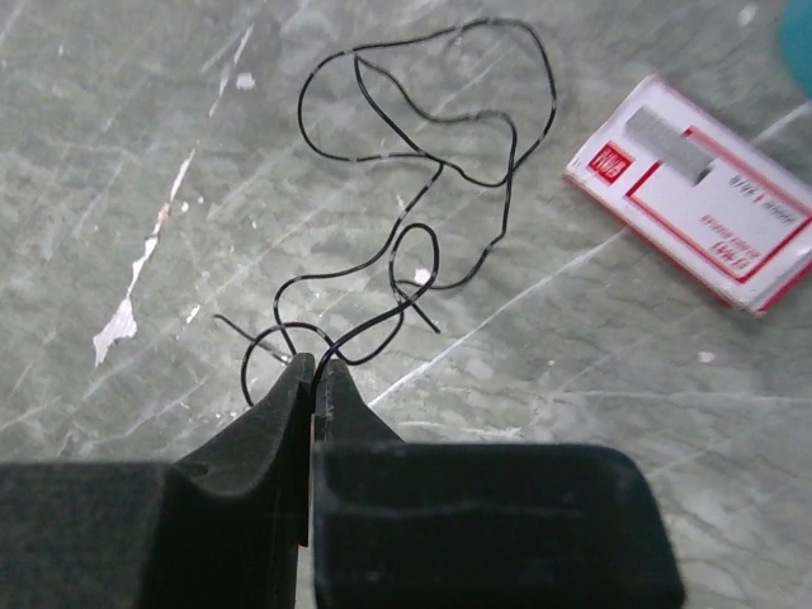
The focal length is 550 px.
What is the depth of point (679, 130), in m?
0.17
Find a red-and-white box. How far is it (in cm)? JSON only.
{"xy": [711, 202], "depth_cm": 16.3}
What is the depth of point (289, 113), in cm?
22.5
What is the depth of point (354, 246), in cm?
21.9
